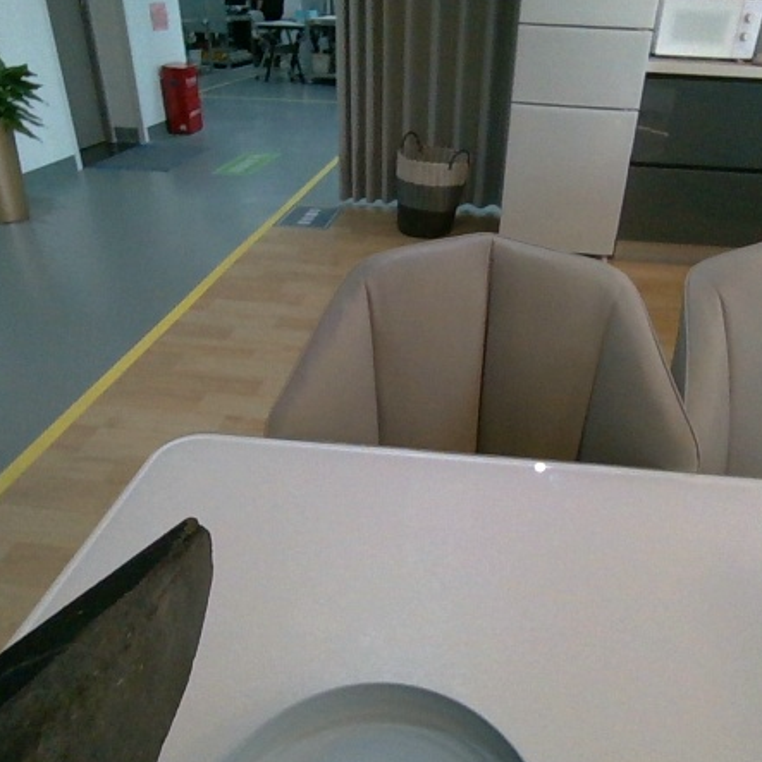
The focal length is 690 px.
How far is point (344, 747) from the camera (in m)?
0.435
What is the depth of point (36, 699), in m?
0.064
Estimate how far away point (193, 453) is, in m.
0.734
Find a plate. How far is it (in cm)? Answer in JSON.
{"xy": [331, 740], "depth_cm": 44.0}
